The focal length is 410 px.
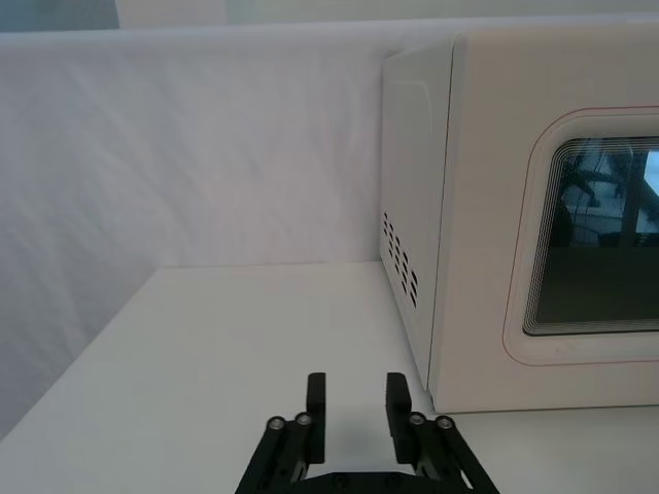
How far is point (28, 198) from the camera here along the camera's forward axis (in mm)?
508

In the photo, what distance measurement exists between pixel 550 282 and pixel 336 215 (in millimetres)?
326

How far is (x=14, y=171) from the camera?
0.494 metres

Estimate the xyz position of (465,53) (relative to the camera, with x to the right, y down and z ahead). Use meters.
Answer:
(0.062, -0.092, 0.191)

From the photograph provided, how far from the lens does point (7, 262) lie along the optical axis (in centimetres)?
54.1

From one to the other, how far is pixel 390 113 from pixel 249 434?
322mm

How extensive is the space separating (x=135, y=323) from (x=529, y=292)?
14.72 inches

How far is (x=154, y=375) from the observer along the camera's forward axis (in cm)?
34.4

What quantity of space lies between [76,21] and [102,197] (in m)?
0.270

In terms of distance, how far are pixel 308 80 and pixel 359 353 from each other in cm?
31.0

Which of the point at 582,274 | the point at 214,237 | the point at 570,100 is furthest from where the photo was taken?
the point at 214,237

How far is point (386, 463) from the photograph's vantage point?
0.831ft

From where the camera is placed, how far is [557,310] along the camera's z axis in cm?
25.3

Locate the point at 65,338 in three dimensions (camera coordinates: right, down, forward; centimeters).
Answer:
(-39.4, 13.4, 59.6)

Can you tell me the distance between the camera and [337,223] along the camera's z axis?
54.4cm

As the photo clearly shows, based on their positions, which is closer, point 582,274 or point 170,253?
point 582,274

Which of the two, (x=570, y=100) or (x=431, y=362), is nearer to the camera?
(x=570, y=100)

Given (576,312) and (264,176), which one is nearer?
(576,312)

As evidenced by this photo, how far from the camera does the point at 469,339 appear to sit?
25.4 centimetres

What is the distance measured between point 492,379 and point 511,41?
201mm

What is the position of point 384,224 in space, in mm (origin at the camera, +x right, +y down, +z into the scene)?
(63, -28, 501)

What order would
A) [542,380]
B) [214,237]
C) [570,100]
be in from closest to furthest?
[570,100] → [542,380] → [214,237]

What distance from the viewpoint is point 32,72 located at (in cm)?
45.2
